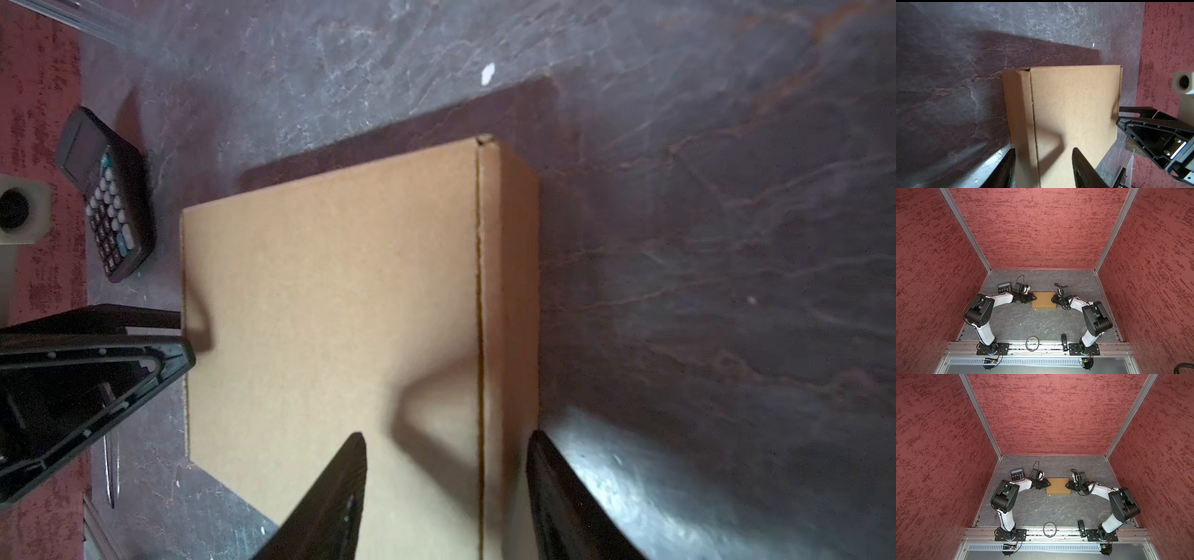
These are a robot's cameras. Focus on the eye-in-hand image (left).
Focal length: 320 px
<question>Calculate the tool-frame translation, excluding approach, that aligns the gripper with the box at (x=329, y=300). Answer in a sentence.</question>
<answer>To point right at the box at (x=329, y=300), I need to shift 4.1cm to the left and 2.6cm up.</answer>
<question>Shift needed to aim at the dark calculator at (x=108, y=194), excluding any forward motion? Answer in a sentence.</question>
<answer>To point right at the dark calculator at (x=108, y=194), I need to shift 34.0cm to the left and 0.8cm up.</answer>
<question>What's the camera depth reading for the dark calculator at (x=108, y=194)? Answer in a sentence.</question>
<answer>The distance between the lens and the dark calculator at (x=108, y=194) is 32.4cm.</answer>
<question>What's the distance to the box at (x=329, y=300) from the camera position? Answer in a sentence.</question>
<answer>By my estimate, the box at (x=329, y=300) is 11.8cm from the camera.</answer>
